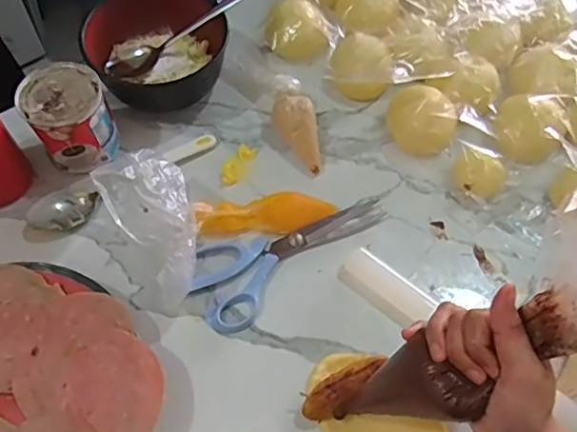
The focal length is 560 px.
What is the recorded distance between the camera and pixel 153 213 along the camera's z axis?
43.9 cm

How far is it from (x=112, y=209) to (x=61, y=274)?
3.46 inches

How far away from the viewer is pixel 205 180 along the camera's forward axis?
55.9 cm

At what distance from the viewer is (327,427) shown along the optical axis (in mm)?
446

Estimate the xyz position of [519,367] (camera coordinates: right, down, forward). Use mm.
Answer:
(131, 86, 318)

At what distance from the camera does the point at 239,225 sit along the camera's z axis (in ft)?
1.716

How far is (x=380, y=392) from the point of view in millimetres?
403

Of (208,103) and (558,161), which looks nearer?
(558,161)

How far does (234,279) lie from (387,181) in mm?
183

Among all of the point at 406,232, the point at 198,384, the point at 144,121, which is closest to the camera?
the point at 198,384

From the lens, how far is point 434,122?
0.547m

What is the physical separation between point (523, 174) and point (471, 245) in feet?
0.292

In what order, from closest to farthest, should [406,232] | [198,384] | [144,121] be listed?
[198,384], [406,232], [144,121]

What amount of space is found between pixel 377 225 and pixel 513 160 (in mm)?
154

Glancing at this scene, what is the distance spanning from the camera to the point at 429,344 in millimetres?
364

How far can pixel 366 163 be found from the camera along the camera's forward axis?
570 mm

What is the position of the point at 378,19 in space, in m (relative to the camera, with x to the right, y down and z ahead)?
(0.096, -0.211, 0.601)

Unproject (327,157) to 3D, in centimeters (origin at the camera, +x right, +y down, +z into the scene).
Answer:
(3.9, -6.0, 57.2)

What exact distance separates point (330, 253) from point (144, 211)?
174mm

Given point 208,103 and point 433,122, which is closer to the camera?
point 433,122

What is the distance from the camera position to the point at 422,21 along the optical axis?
1.949 ft

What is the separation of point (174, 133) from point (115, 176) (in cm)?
15.3
